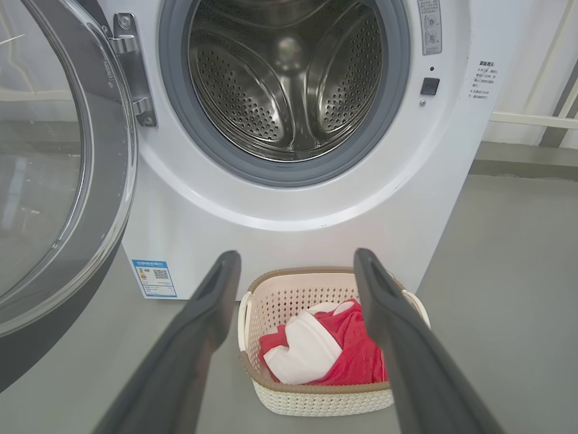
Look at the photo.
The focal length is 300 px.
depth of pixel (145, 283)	58.9 cm
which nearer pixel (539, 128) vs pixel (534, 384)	Pixel (534, 384)
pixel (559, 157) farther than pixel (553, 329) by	60.9 cm
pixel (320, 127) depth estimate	43.9 cm
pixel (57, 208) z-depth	28.2 cm
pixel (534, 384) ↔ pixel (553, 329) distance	16.7 cm
